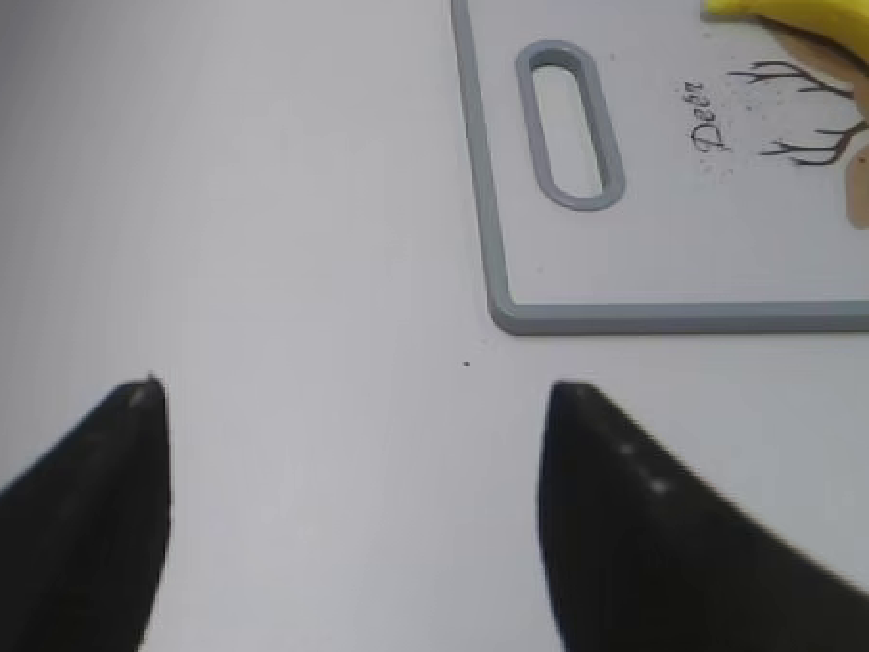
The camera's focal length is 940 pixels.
### In gripper-forward terms, how far away is the banana from the tips? Roughly is fine.
36 cm

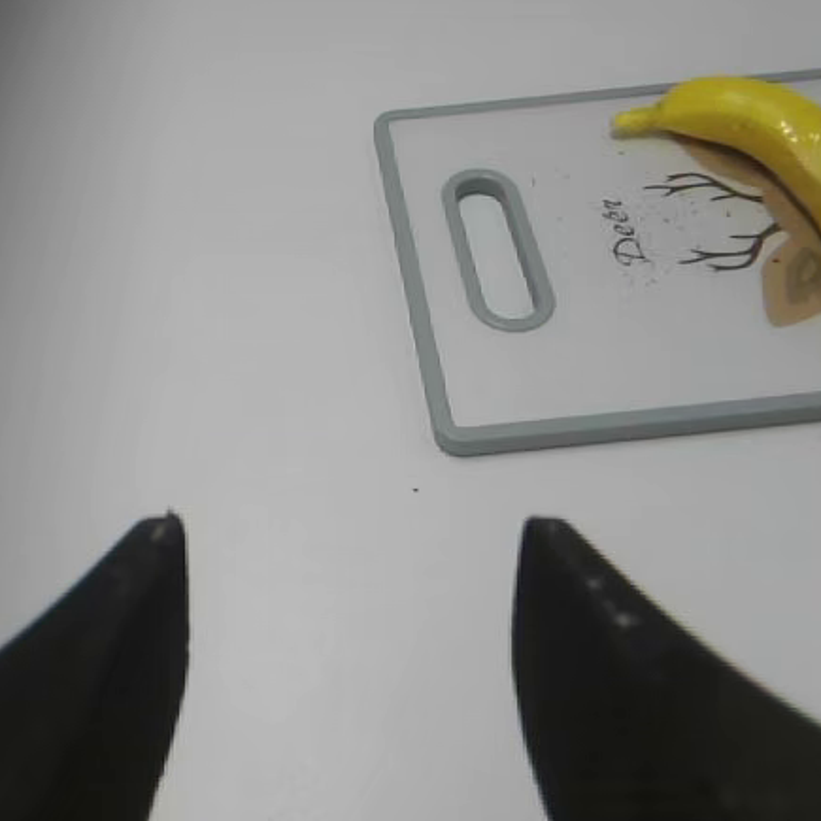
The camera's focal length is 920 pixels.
### In gripper-forward terms, how far away is the banana from the tips? Roughly is fine.
38 cm

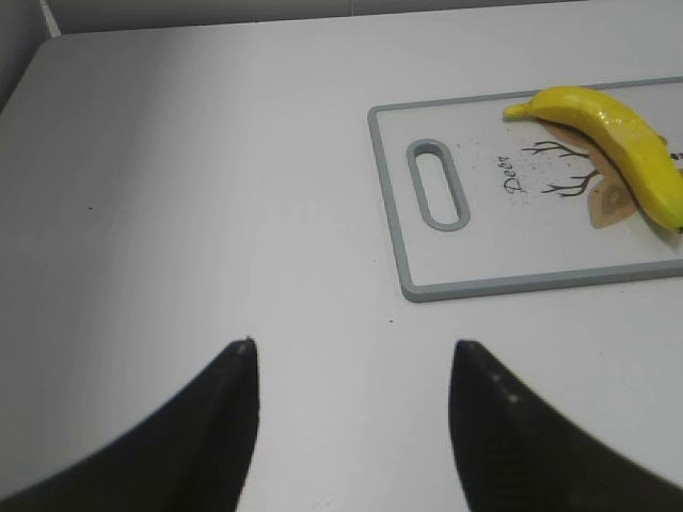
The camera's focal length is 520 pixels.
### In gripper-forward terms, how far away is the banana from the tips? Roughly is fine.
35 cm

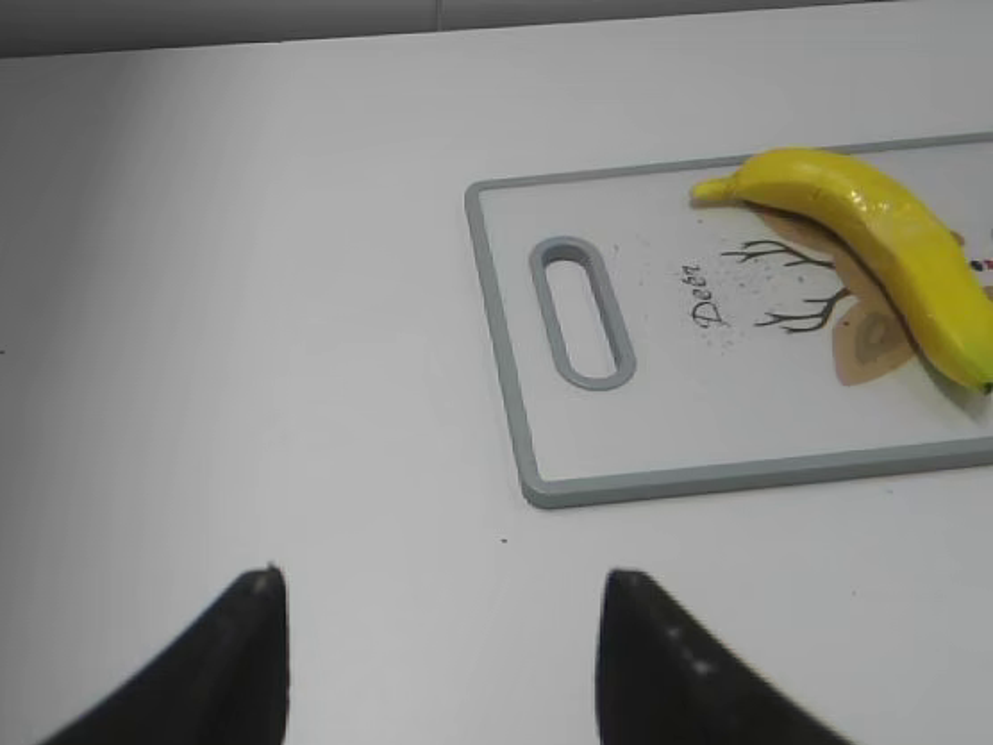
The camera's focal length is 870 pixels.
### In gripper-forward terms, how far away is the banana from the tips? Roughly is fine.
37 cm

